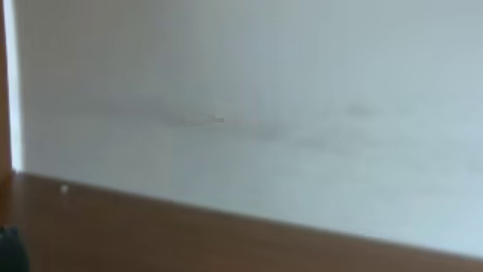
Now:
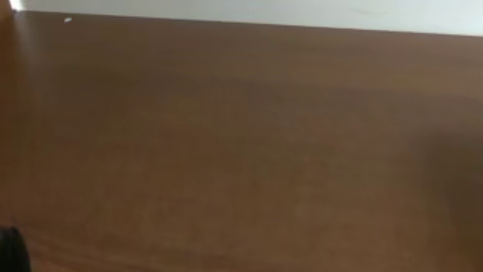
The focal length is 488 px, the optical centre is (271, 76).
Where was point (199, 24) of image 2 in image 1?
[189, 209]
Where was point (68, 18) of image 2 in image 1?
[64, 186]
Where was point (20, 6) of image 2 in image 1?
[20, 167]
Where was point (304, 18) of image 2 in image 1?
[290, 215]
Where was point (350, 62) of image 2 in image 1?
[331, 270]
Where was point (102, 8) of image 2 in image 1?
[98, 179]
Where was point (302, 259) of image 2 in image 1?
out of view
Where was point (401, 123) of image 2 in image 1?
out of view
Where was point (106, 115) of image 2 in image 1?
out of view
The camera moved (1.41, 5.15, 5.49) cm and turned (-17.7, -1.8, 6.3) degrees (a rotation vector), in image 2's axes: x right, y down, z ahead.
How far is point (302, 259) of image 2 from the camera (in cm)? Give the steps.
In image 1: out of view, so can't triangulate
Depth by eye ≈ 31.1 cm
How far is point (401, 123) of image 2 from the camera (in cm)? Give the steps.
In image 1: out of view, so can't triangulate
Depth by eye ≈ 44.0 cm
